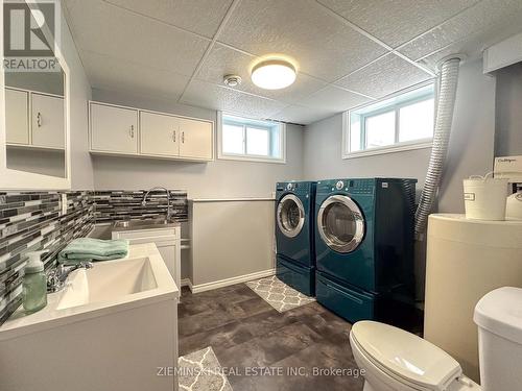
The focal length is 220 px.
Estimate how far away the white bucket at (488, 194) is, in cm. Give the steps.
Opposite edges: (487, 173), (487, 220)
Actual span ≈ 26.0 cm
Apparent span = 220 - 173 = 47 px
Depth = focal length × actual span / apparent span = 220 × 26.0 / 47 = 121.7 cm
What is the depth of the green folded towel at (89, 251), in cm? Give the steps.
Opposite edges: (58, 254), (129, 245)
Actual span ≈ 38.1 cm
Apparent span = √((129 - 58)² + (254 - 245)²) = 72 px
Depth = focal length × actual span / apparent span = 220 × 38.1 / 72 = 116.4 cm
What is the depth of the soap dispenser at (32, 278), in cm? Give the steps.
Opposite edges: (34, 251), (34, 313)
Actual span ≈ 18.9 cm
Apparent span = 313 - 251 = 62 px
Depth = focal length × actual span / apparent span = 220 × 18.9 / 62 = 67.1 cm
